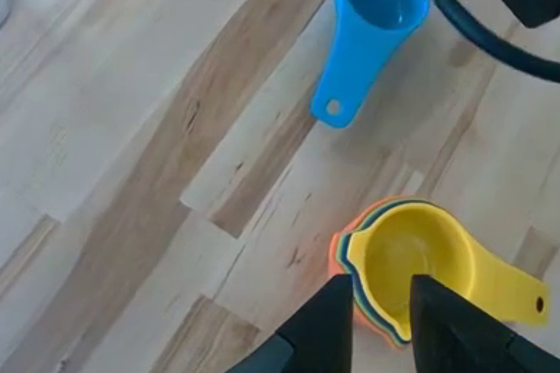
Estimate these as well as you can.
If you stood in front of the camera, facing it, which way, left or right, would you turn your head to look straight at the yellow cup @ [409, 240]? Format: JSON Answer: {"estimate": "left"}
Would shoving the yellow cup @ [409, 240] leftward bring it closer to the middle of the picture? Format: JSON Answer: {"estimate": "yes"}
